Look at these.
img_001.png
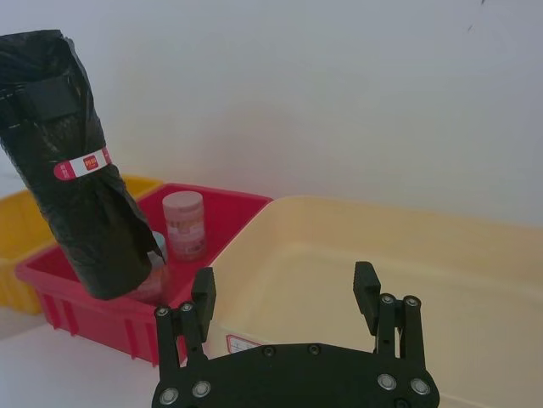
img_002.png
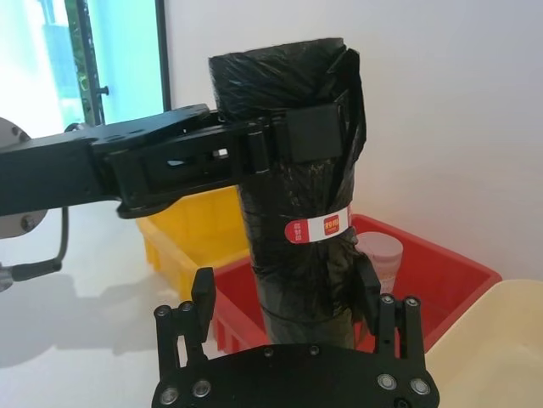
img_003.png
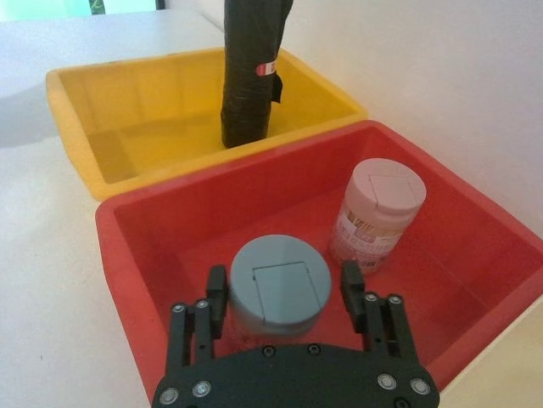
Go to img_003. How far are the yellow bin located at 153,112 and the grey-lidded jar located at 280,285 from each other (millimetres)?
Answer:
The distance is about 264 mm.
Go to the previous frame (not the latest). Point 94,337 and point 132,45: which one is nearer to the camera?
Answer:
Point 94,337.
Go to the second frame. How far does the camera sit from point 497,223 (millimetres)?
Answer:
370 mm from the camera.
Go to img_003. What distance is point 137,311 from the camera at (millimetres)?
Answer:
About 154 mm from the camera.
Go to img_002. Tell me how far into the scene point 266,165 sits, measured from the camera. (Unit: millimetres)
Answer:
It's roughly 108 mm from the lens.
